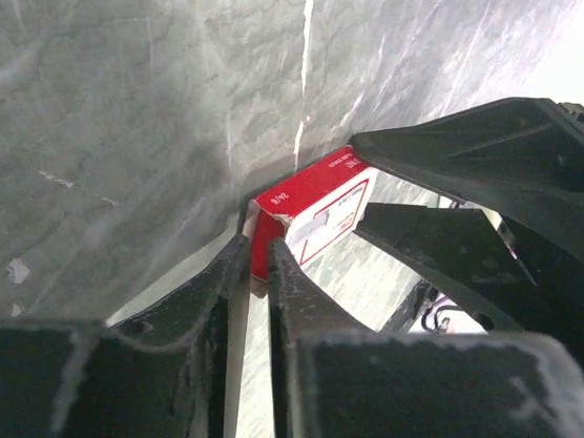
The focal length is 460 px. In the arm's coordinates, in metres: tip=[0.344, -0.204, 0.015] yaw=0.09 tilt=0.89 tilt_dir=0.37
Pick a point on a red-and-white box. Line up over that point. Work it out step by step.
Red-and-white box: at (306, 211)
Spot straight below the gripper: (228, 223)
Gap right in the picture ≈ 0.020 m
Gap up in the picture ≈ 0.001 m
Picture right, in the arm's axes = (cos(yaw), sin(yaw)) = (cos(0.09), sin(0.09)) = (0.996, 0.090)
Picture up, in the arm's axes = (-sin(yaw), cos(yaw)) = (-0.090, 0.996)
Move = gap right × picture right + gap up × picture up = 0.020 × (0.996, 0.090) + 0.001 × (-0.090, 0.996) = (0.020, 0.003) m
Goal = tip + move = (0.344, -0.204) + (0.020, 0.003) = (0.364, -0.201) m
Length of the move = √(0.020² + 0.003²) = 0.02022 m
Already lined up (within 0.02 m)? 0.02022 ≥ 0.02, so no
